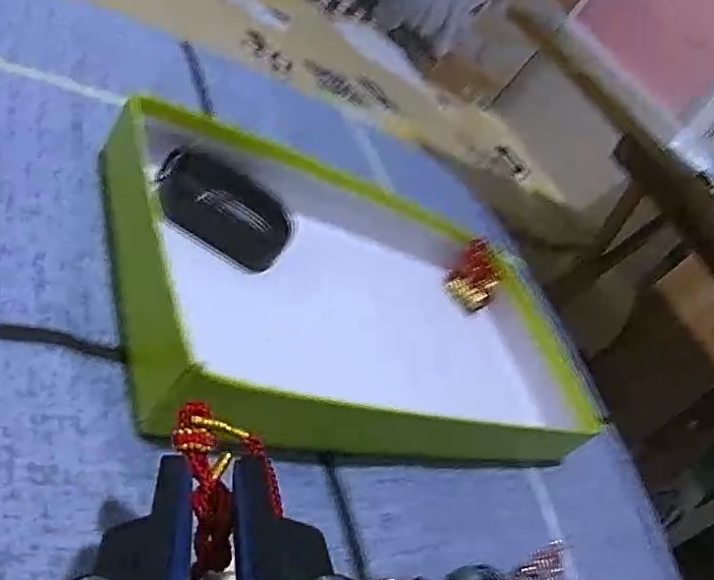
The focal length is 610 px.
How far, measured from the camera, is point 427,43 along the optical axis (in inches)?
54.25

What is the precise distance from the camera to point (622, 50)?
1.427 meters

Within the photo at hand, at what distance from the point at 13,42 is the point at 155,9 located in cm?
41.8

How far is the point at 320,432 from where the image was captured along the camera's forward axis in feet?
0.648

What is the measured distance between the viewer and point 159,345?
16.8 cm

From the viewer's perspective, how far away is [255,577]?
81mm

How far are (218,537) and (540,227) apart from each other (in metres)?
0.966

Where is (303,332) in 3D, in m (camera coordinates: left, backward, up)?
(0.022, -0.257, -0.018)

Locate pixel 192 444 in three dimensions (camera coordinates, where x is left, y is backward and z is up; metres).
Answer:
(0.037, -0.131, -0.035)

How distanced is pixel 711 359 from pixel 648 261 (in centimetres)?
27.7

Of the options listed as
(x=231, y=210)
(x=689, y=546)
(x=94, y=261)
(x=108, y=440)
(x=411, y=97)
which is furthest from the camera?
(x=689, y=546)

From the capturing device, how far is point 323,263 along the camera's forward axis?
30.8cm

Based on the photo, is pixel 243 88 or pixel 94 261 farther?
pixel 243 88

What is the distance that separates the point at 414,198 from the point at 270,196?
21.2 centimetres

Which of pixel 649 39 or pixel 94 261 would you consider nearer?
pixel 94 261

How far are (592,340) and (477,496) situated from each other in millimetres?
1124

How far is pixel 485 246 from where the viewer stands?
40.5 centimetres

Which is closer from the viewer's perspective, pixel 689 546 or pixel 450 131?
pixel 450 131

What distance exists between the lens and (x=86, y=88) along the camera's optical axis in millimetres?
279

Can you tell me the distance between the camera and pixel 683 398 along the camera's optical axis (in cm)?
125.4

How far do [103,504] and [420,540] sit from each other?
128mm

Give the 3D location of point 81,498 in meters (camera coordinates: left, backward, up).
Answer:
(0.070, -0.139, -0.055)

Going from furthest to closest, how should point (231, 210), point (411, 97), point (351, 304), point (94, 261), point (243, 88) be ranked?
point (411, 97), point (243, 88), point (351, 304), point (231, 210), point (94, 261)
